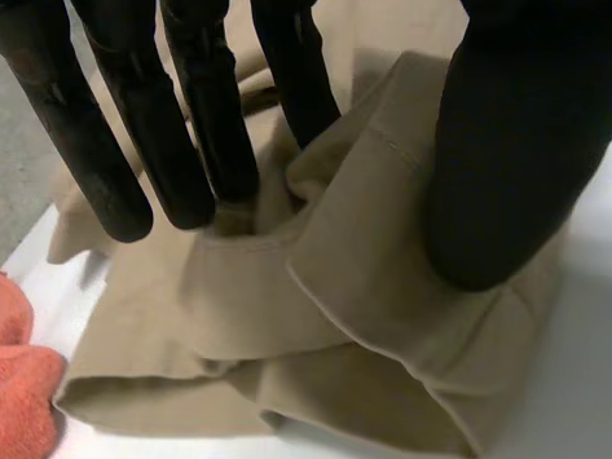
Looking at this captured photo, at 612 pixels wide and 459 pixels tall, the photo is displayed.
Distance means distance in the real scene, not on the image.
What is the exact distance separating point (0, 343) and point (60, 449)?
138mm

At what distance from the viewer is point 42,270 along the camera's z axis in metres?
0.428

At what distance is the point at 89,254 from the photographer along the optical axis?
1.215 feet

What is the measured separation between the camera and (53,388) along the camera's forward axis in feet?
0.801

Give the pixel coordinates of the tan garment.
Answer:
(379, 320)

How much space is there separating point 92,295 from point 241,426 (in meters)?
0.185

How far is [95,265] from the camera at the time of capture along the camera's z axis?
1.133 ft

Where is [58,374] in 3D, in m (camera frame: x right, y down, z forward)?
(-0.130, 0.076, 0.255)

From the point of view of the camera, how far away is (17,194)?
591 mm

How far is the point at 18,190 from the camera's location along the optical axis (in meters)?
0.591

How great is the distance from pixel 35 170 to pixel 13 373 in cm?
40.1

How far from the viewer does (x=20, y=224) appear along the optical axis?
597mm

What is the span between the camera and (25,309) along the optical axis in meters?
0.371

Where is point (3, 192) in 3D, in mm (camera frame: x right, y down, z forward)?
(-358, -45, 582)
